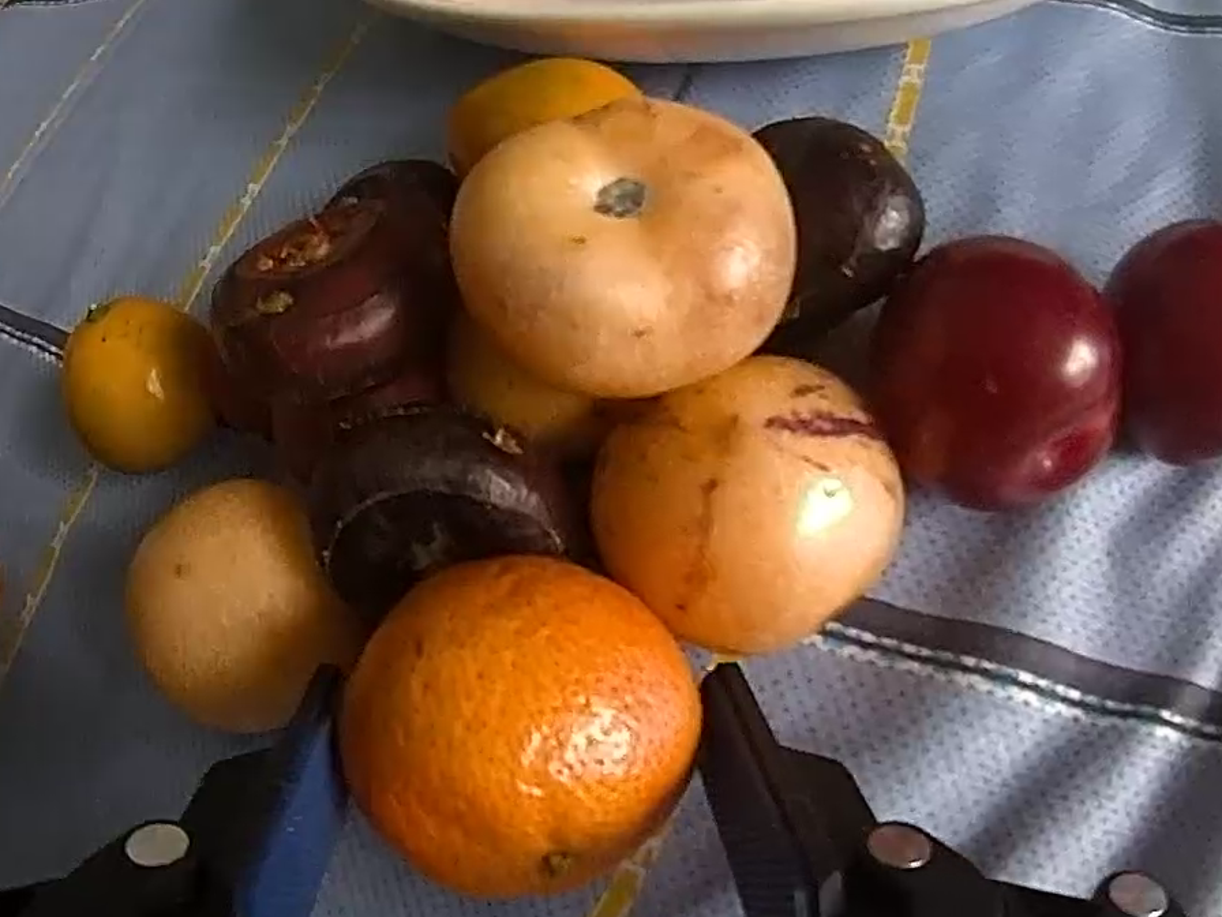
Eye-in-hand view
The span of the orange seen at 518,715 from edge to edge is 1.7 in.
